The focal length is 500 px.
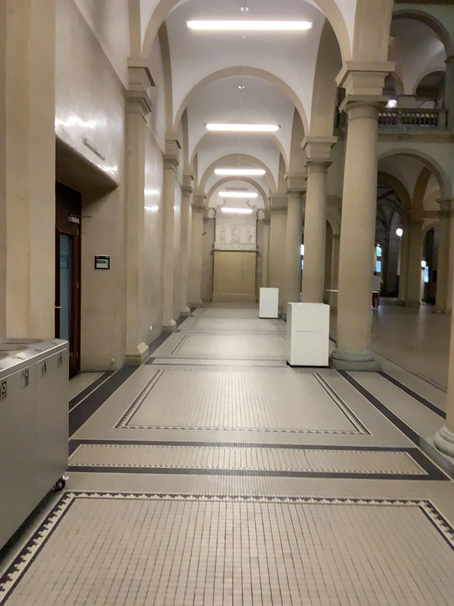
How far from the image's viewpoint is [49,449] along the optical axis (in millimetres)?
3273

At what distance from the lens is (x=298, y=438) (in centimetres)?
454

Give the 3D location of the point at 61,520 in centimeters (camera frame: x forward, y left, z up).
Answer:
(297, 98, -129)

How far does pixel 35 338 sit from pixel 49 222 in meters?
0.93

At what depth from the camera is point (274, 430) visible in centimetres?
472

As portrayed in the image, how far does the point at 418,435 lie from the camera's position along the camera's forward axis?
4.57 metres

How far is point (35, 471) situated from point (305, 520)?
1620mm

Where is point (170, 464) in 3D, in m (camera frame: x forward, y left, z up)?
(3.92, 0.45, -1.27)

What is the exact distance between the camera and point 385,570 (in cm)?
254

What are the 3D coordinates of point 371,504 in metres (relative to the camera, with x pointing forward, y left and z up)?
(3.28, -0.93, -1.32)

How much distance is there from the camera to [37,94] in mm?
3809

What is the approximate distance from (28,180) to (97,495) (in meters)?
2.28

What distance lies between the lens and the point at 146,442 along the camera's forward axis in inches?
173

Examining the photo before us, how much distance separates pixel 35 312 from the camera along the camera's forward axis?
151 inches

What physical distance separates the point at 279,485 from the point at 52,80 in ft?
11.6

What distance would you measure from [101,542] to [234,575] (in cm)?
77

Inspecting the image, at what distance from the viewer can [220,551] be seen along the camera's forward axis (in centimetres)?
269
